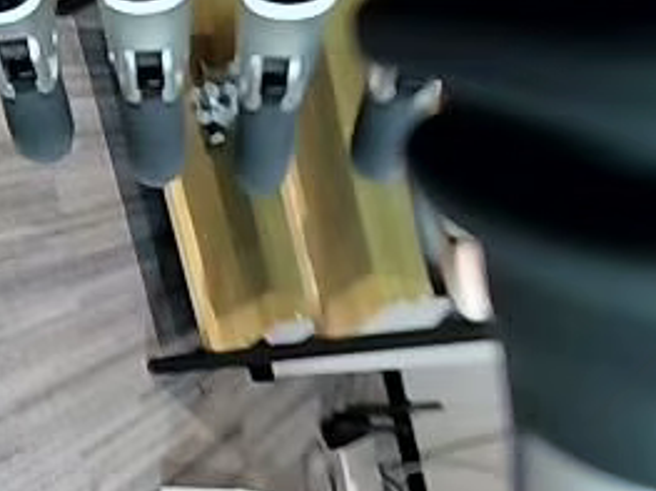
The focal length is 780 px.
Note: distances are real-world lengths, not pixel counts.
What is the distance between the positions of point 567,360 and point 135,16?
0.106 meters

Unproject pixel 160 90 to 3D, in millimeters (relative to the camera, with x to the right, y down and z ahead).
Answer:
(-36, -33, 165)

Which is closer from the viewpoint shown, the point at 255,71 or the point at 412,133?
the point at 412,133

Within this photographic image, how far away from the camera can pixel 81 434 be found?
3.271ft

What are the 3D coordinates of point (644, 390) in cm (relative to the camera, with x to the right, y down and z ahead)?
(2.7, 1.2, 6.7)

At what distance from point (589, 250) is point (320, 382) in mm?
1636

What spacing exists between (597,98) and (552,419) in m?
0.033

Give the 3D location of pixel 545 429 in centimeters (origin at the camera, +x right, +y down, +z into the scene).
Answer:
(2.1, 1.8, 7.8)

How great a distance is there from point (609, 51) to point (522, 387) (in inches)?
1.43

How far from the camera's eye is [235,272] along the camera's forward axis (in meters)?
1.203

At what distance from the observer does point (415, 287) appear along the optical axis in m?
1.183

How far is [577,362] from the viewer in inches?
2.76

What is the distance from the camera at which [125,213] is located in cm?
115.2

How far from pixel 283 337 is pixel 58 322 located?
409 mm

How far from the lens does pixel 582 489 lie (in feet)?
0.252

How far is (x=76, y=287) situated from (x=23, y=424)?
20.1cm

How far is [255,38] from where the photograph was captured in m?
0.143

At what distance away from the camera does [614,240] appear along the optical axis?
2.42 inches

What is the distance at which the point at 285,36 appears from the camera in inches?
5.49
